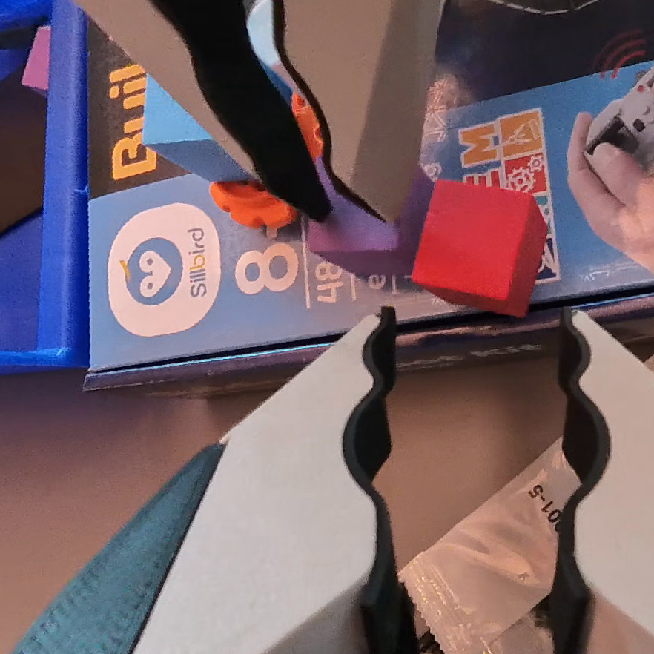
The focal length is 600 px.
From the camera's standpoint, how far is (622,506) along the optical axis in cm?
7.2

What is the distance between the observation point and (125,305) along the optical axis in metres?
0.22

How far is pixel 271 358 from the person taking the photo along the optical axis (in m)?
0.19

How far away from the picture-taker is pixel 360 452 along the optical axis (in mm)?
100

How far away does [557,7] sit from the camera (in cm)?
16.1

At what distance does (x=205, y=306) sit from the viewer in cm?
20.3

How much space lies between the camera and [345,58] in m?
0.10

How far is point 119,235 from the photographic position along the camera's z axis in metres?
0.23
